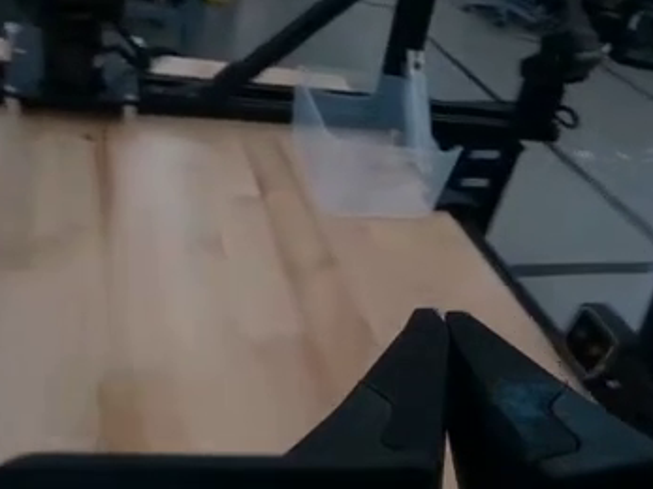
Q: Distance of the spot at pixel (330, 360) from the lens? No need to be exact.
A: 0.44 meters
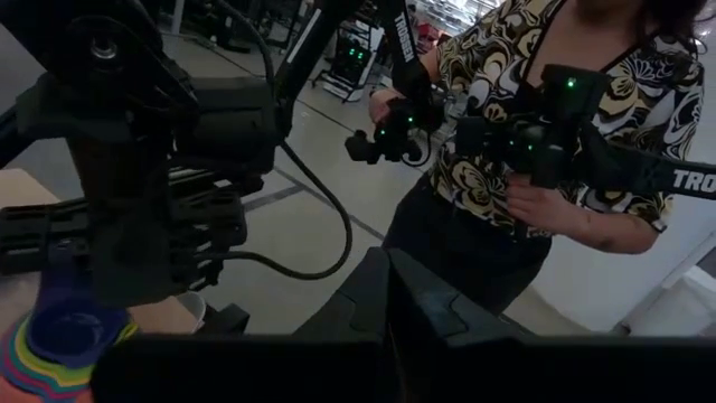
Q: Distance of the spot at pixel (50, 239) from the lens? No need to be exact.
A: 0.28 meters
